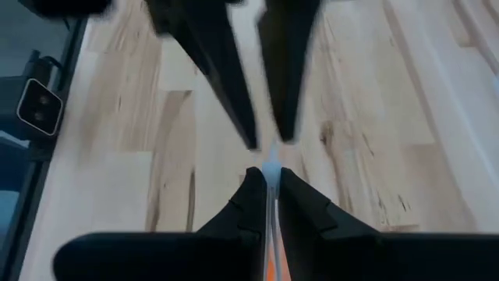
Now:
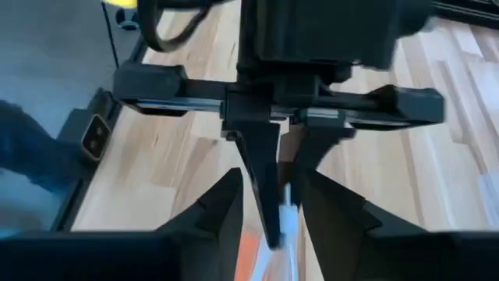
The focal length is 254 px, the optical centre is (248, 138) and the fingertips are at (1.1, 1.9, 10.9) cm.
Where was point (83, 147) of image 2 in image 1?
[24, 119]
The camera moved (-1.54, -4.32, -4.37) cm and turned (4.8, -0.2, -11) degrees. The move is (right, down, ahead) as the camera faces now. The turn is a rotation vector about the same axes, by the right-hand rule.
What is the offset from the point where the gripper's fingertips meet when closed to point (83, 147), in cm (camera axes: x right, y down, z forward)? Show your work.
Match in image 1: (24, 119)
Lens distortion: small
Without the rotation = (24, 119) rotated by (-4.8, 0.2, 11) degrees = (33, 98)
Shift in x = 33 − 83 = -50 px
Pixels from centre = 33 − 248 = -215 px
Depth = (focal length × move right − pixels from centre × move ahead) ÷ shift = (254 × (-1.54) − (-215) × (-4.37)) ÷ (-50) = (-391.16 − 939.55) ÷ (-50) = -1330.71 ÷ (-50) = 26.6 cm
Right of the camera = (x − centre x) × depth ÷ focal length = (83 − 248) × 26.6 ÷ 254 = -17.3 cm
Down from the camera = (y − centre y) × depth ÷ focal length = (147 − 138) × 26.6 ÷ 254 = 0.9 cm
From the fingertips = (right, down, depth) − fingertips = (-17.3, 0.9, 26.6) − (1.1, 1.9, 10.9) = (-18.4, -1.0, 15.7) cm
Between the fingers? no
